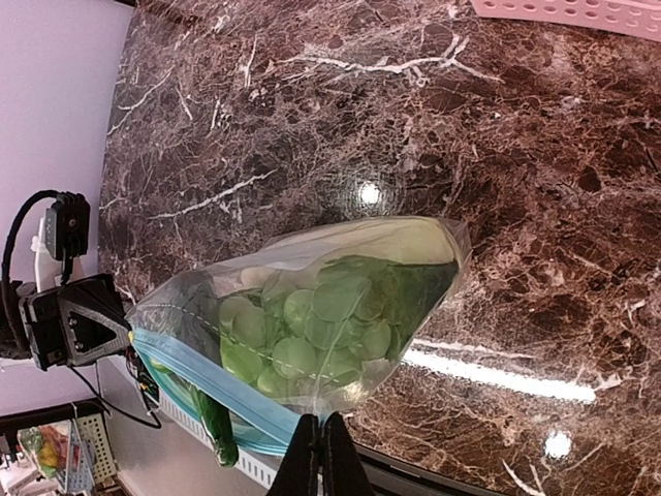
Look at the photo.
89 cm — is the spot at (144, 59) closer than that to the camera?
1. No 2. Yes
2
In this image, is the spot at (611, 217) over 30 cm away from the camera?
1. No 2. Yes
1
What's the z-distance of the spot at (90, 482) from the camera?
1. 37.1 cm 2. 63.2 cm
2
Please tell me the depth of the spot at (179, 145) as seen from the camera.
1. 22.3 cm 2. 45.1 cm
2
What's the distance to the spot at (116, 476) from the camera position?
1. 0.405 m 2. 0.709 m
2
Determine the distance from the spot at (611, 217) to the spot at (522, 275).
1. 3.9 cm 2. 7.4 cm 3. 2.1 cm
2
